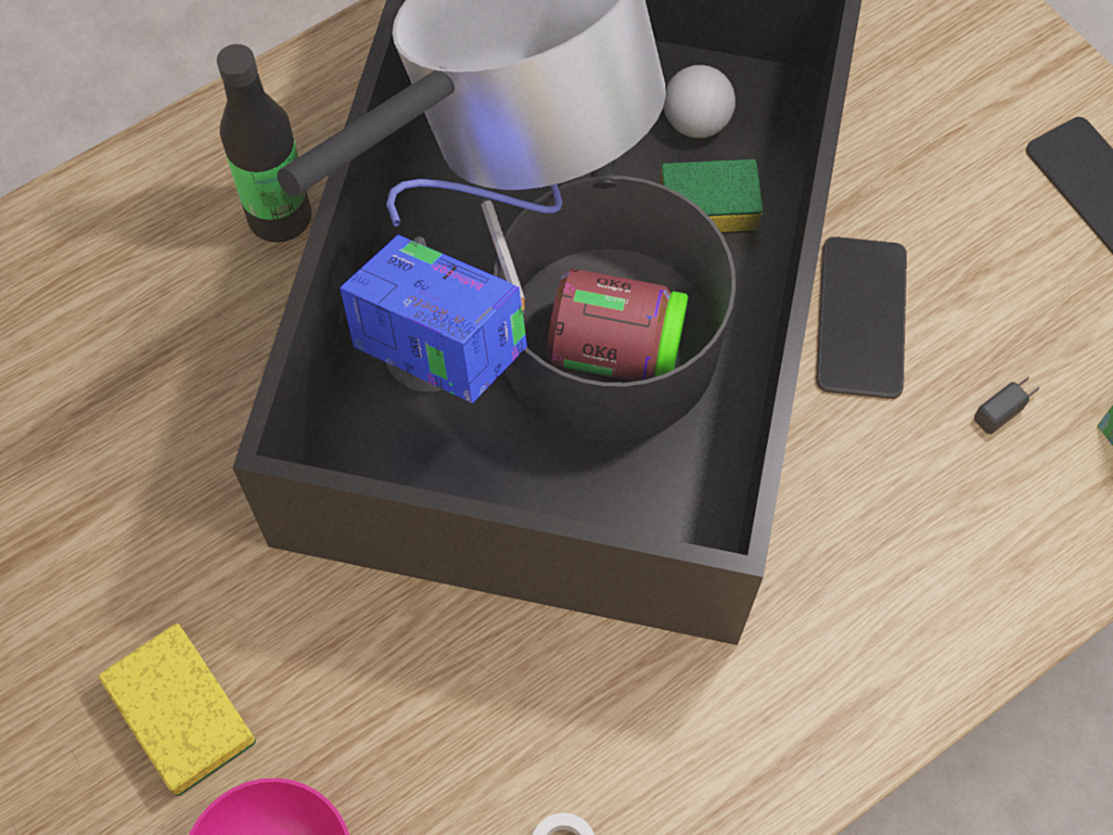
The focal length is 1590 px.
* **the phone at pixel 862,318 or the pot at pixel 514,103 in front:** The pot.
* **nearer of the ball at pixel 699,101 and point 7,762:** Point 7,762.
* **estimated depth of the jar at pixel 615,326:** 1.33 m.
